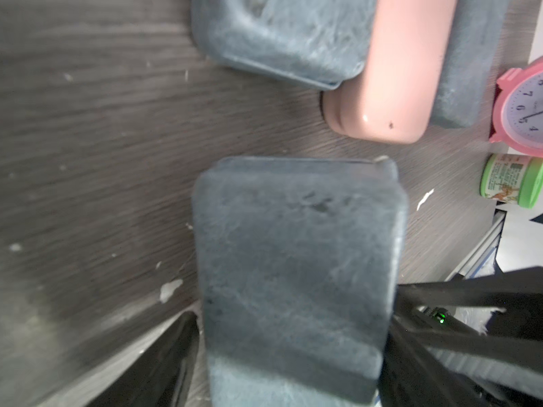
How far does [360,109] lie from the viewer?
9.8 centimetres

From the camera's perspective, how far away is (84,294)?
0.084 metres

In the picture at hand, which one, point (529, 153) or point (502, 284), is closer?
point (502, 284)

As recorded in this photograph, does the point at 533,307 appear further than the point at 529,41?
No

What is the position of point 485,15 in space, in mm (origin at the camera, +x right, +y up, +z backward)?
(135, 111, -133)

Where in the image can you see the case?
[294, 264]

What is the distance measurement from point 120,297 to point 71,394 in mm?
37

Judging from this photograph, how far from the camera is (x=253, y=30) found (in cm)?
6.3

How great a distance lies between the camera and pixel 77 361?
88mm

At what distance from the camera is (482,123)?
26.3 cm

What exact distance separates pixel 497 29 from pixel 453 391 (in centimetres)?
21.2

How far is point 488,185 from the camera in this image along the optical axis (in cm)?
30.4

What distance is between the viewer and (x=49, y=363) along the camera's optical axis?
0.084 metres

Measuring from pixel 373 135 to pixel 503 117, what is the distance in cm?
28.9

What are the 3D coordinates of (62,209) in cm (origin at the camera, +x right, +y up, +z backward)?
(-6.6, -0.2, -7.5)

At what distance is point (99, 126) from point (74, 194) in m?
0.022

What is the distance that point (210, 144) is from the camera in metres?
0.094

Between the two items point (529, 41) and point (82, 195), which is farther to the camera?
point (529, 41)
